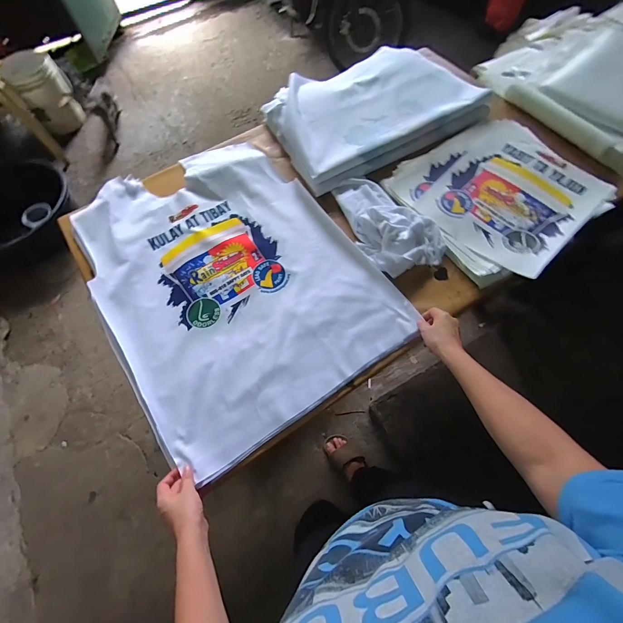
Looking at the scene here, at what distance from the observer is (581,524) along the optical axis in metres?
0.259

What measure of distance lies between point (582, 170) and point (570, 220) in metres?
0.181

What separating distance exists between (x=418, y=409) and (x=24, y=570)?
148.9cm

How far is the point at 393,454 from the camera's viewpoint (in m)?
1.190

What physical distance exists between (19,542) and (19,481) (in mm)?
216

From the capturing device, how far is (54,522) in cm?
120.5

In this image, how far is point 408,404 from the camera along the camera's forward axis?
3.823 feet

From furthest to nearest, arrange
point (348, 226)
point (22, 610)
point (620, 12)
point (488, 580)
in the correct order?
point (620, 12)
point (22, 610)
point (348, 226)
point (488, 580)

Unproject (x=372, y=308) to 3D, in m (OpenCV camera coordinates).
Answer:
(0.129, -0.006, 0.686)

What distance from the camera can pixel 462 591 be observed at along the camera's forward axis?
0.205 metres

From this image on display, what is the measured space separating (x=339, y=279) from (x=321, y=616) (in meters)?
0.574

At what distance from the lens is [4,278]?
165.0 cm

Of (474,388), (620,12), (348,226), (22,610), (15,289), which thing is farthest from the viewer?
(15,289)

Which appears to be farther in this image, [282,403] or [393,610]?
[282,403]

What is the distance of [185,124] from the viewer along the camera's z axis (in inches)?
87.40

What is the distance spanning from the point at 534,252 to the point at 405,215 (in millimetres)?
283

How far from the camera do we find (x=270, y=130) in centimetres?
92.0

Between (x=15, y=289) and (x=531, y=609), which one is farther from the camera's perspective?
(x=15, y=289)

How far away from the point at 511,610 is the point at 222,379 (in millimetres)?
536

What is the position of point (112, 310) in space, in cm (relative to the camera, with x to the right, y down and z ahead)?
(-41.8, -0.2, 67.7)

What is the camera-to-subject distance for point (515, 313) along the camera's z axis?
143.0cm

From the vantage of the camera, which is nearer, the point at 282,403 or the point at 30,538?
the point at 282,403

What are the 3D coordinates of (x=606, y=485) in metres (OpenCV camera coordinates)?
(0.240, 0.142, 0.263)
